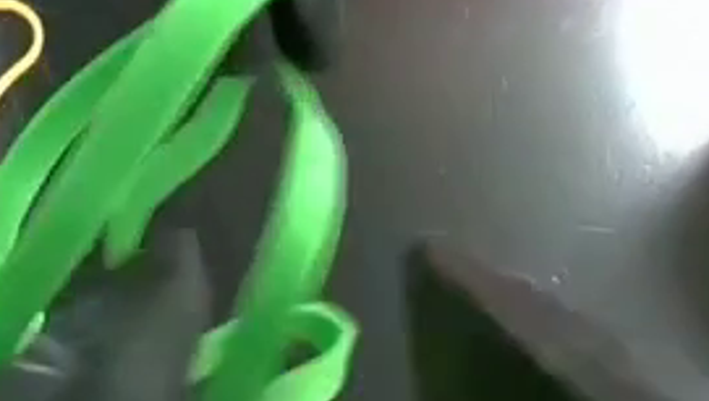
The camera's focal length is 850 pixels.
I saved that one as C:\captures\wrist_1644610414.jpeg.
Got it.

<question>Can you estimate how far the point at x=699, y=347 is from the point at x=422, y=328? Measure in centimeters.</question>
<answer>about 18.0 centimeters</answer>
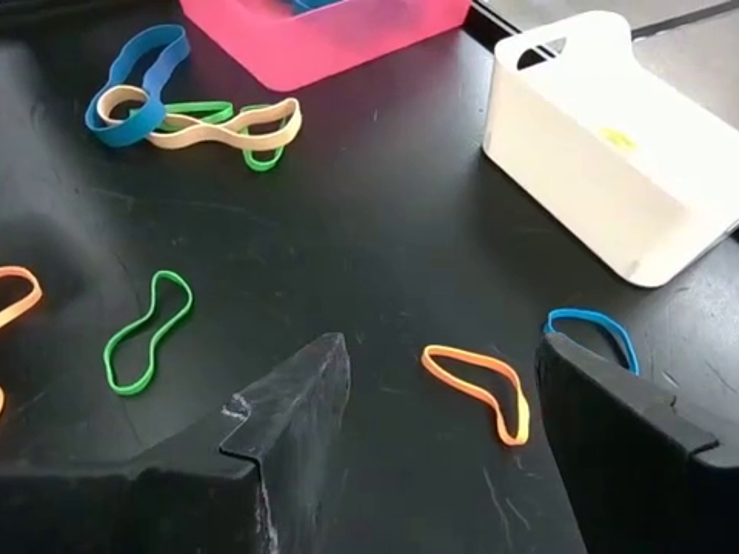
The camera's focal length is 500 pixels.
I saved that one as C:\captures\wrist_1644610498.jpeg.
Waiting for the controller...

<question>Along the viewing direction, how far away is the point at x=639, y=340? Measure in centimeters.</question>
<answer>about 30.2 centimeters</answer>
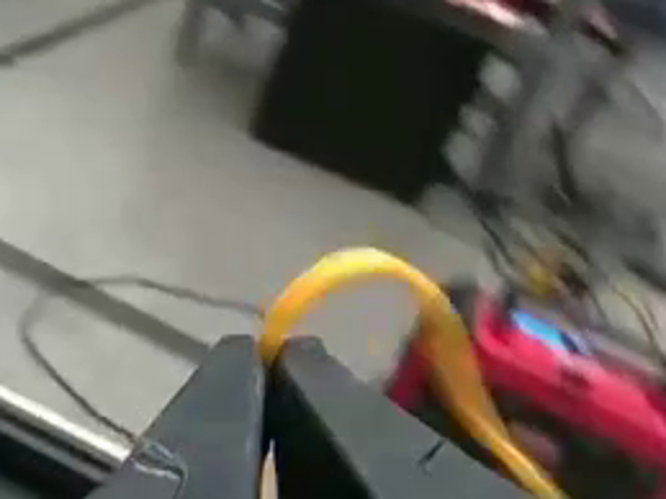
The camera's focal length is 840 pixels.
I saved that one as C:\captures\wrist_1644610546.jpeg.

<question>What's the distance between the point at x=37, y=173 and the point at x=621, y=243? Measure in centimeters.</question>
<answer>about 194.8 centimeters</answer>
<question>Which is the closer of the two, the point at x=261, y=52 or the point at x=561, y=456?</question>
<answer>the point at x=561, y=456</answer>
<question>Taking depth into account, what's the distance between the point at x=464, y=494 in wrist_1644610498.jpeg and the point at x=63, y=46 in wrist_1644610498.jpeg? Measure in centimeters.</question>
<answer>about 47.9 centimeters</answer>
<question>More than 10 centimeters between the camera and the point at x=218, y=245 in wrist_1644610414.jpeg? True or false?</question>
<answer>true</answer>
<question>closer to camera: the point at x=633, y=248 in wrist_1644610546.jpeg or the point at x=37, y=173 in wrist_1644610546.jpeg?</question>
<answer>the point at x=37, y=173 in wrist_1644610546.jpeg</answer>
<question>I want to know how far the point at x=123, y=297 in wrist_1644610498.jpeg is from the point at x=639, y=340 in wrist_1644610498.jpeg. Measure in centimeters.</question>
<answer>about 31.4 centimeters</answer>
